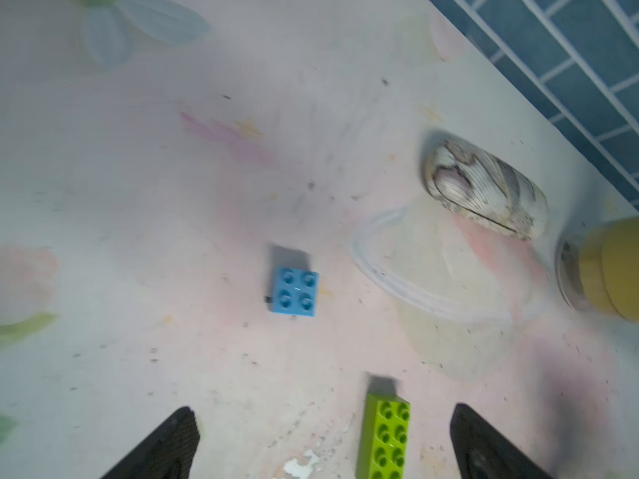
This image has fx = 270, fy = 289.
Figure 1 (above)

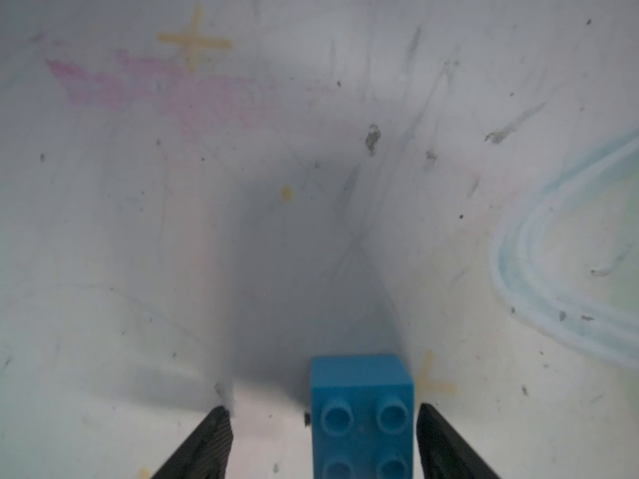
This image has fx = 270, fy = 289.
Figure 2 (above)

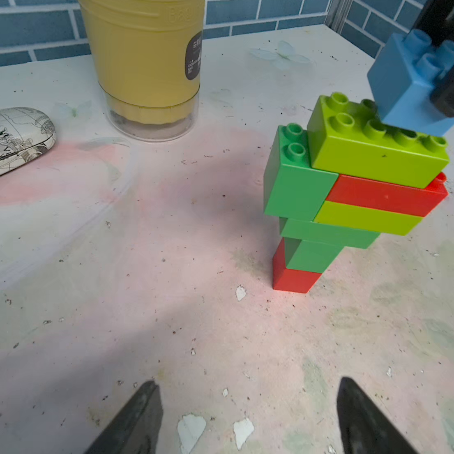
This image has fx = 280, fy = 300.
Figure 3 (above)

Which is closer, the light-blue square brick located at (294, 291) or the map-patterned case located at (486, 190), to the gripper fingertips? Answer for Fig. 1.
Pretty sure it's the light-blue square brick.
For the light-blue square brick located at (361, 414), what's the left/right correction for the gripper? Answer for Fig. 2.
Maybe 0.5 inches right.
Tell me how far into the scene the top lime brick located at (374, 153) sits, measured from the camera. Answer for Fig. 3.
Its depth is about 5.0 inches.
